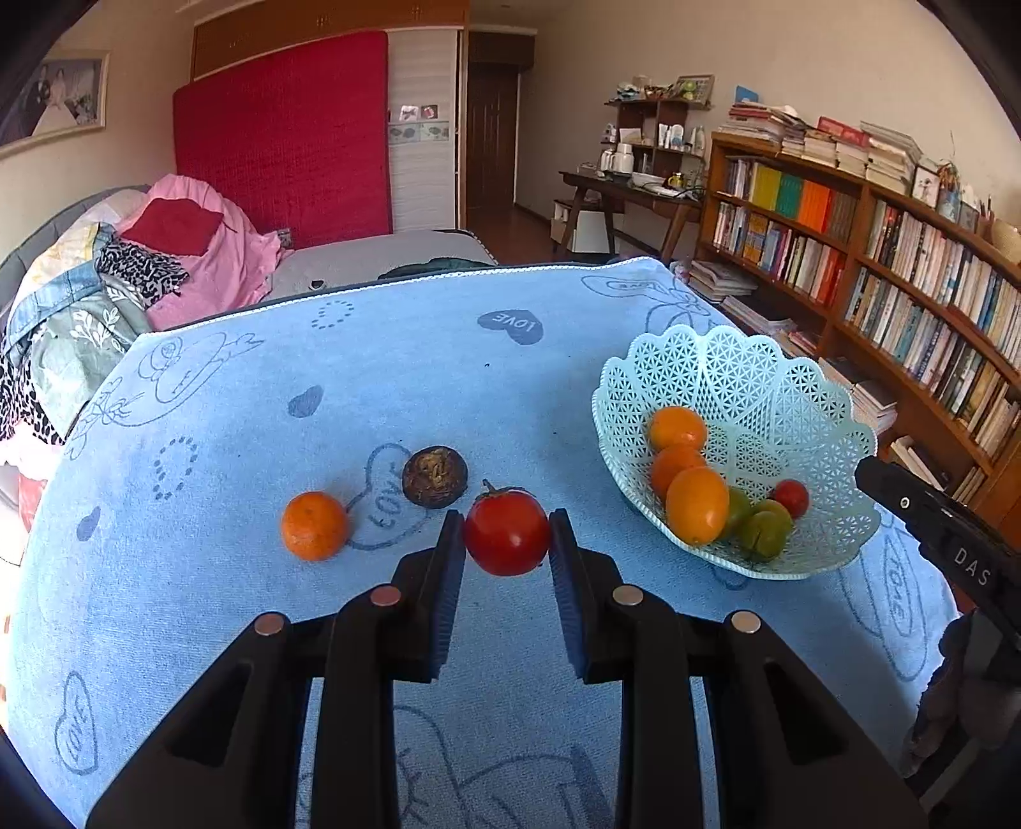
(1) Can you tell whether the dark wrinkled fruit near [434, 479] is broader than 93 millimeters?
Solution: no
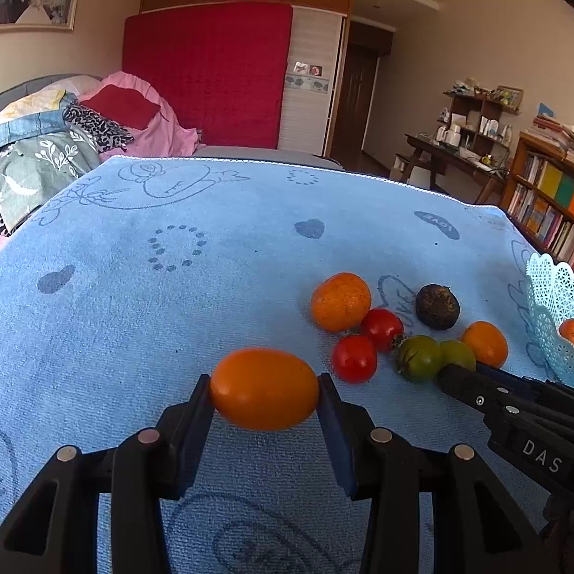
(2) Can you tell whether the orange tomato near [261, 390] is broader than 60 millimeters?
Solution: no
